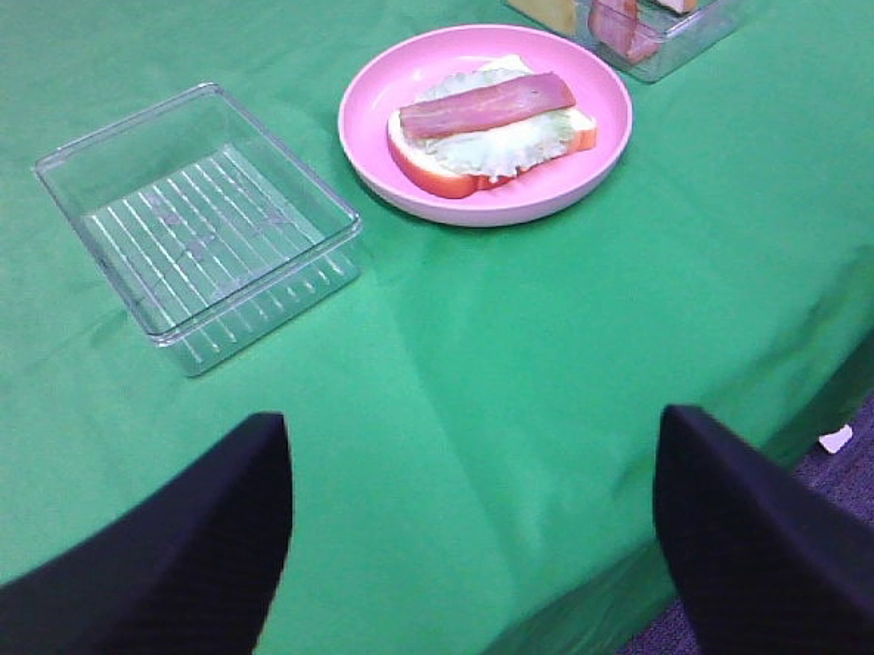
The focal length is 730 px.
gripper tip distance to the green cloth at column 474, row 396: 28.9 centimetres
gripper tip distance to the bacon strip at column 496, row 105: 43.1 centimetres
